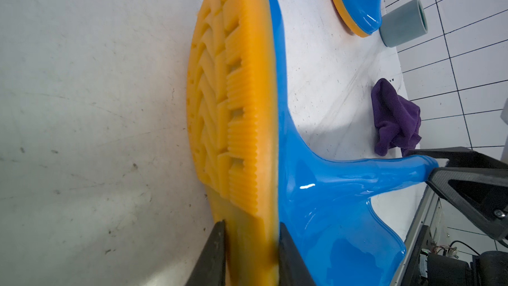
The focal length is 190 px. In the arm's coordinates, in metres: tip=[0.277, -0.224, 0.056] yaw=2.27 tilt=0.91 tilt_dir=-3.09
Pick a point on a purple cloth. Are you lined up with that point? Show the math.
Purple cloth: pixel (398, 121)
Spot straight below the gripper: (203, 213)
Error right in the image ≈ 0.328 m
Error up in the image ≈ 0.096 m
Image right, in the arm's axes = (cos(yaw), sin(yaw)) = (cos(2.27), sin(2.27)) = (-0.644, 0.765)
Image up, in the arm's axes = (-sin(yaw), cos(yaw)) = (-0.765, -0.644)
Move = error right · image right + error up · image up = 0.328 · (-0.644, 0.765) + 0.096 · (-0.765, -0.644) = (-0.285, 0.189) m
Goal = tip + move = (0.277, -0.224) + (-0.285, 0.189) = (-0.008, -0.035) m
Distance to move = √((-0.285)² + 0.189²) = 0.342 m
Lined up (within 0.02 m)? 0.342 ≥ 0.02, so no
